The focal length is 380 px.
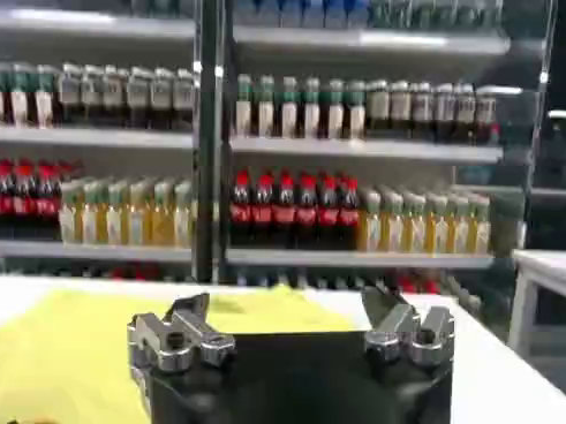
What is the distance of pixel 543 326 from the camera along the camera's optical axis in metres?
2.196

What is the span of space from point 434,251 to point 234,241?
652 mm

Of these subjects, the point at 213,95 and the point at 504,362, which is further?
the point at 213,95

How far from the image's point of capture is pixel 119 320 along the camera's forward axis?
1.724ft

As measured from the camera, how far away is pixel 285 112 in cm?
121.4

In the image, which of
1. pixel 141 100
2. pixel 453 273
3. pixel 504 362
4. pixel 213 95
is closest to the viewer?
pixel 504 362

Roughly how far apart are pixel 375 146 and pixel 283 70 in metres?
0.471

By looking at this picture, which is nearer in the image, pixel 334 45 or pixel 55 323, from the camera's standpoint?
pixel 55 323

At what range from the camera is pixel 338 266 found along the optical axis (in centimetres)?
143.9

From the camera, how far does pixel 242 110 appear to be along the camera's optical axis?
119.9 cm

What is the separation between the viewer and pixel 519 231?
1150 millimetres

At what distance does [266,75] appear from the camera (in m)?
1.415

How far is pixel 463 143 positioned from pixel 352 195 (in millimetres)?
414

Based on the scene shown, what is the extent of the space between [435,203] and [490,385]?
87.6cm

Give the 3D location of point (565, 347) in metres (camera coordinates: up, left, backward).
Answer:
(-0.733, -1.531, -2.050)

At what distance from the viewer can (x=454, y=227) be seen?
4.082 feet

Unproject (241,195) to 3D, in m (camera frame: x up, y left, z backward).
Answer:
(0.053, 0.132, -1.209)

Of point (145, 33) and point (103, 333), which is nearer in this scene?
point (103, 333)

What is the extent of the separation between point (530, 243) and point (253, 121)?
1.751 metres

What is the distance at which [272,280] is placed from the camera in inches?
53.89

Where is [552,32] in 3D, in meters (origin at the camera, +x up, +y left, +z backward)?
(0.508, -0.764, -1.089)

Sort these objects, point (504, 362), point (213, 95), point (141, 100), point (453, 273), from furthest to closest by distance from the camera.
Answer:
point (453, 273), point (141, 100), point (213, 95), point (504, 362)

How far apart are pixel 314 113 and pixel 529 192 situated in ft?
2.259
